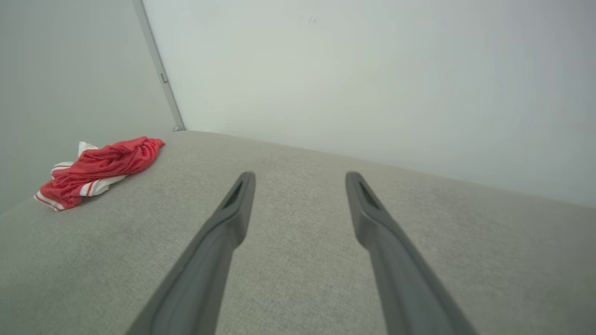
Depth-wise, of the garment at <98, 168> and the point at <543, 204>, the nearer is the point at <543, 204>.
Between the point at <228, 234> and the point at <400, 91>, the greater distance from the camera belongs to the point at <400, 91>.
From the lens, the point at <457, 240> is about 10.2 inches away.
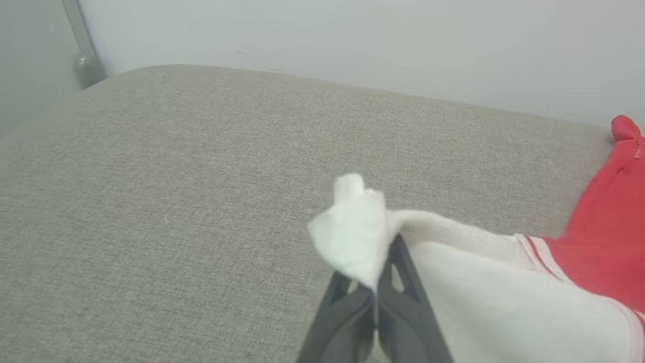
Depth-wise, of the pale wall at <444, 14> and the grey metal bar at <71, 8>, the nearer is the pale wall.
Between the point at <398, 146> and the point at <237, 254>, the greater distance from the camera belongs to the point at <398, 146>.
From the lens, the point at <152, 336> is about 7.7 inches away.
